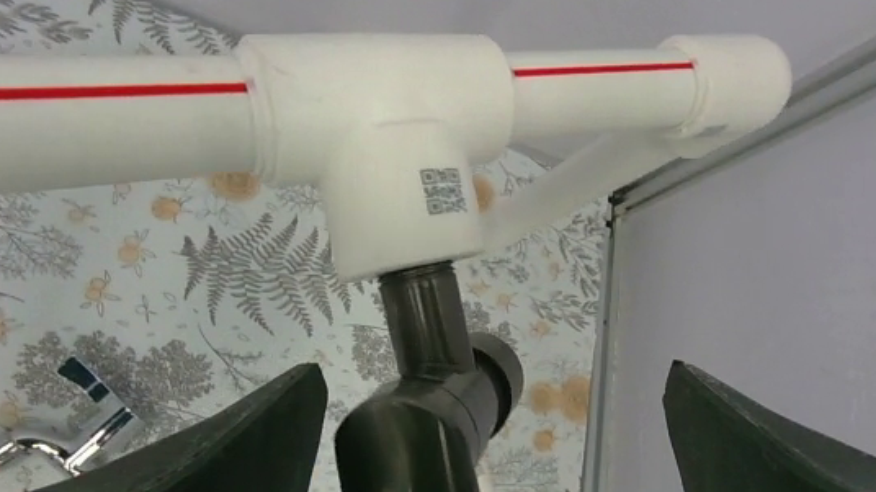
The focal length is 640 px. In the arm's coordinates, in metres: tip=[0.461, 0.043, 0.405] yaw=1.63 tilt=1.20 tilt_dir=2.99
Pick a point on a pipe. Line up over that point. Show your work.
Pipe: at (67, 121)
Spot straight below the gripper: (482, 383)
Error right in the picture ≈ -0.089 m
Error up in the picture ≈ 0.041 m
Picture right, in the arm's axes = (cos(yaw), sin(yaw)) = (cos(1.63), sin(1.63)) = (-0.059, 0.998)
Picture up, in the arm's axes = (-sin(yaw), cos(yaw)) = (-0.998, -0.059)
Move = error right × picture right + error up × picture up = -0.089 × (-0.059, 0.998) + 0.041 × (-0.998, -0.059) = (-0.036, -0.091) m
Goal = tip + move = (0.461, 0.043) + (-0.036, -0.091) = (0.425, -0.048) m
Distance to move = √((-0.036)² + (-0.091)²) = 0.098 m
Lined up before moving (within 0.02 m)? 0.098 ≥ 0.02, so no
